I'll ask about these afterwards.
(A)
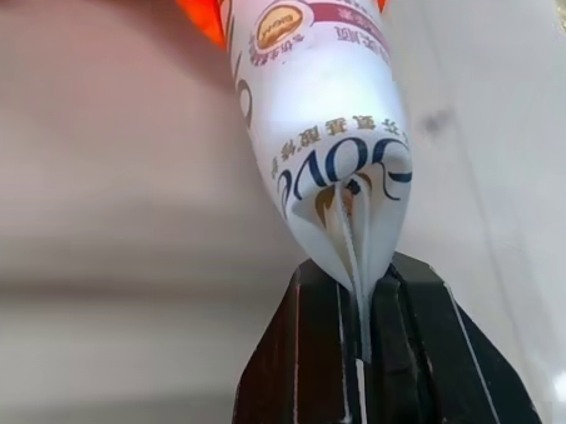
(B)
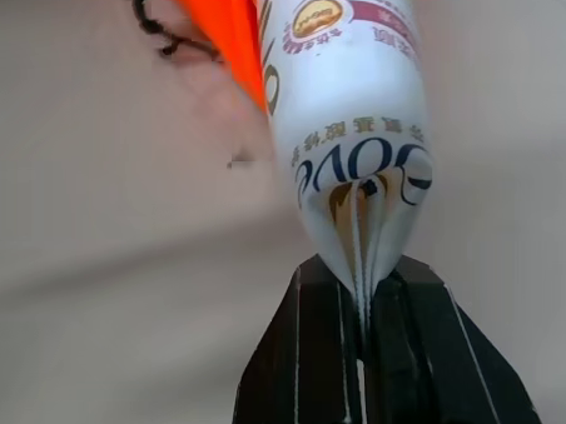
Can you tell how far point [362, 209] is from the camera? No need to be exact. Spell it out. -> Eighty millimetres
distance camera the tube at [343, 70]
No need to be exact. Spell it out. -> Eighty-seven millimetres
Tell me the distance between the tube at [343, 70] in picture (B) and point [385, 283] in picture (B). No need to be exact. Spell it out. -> Thirty-eight millimetres
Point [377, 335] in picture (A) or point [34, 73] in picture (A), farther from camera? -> Point [34, 73] in picture (A)
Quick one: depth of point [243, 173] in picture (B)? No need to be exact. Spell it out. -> One hundred eighty-four millimetres
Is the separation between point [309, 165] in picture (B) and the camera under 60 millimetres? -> No
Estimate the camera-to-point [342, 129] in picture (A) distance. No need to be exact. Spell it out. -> Seventy-four millimetres
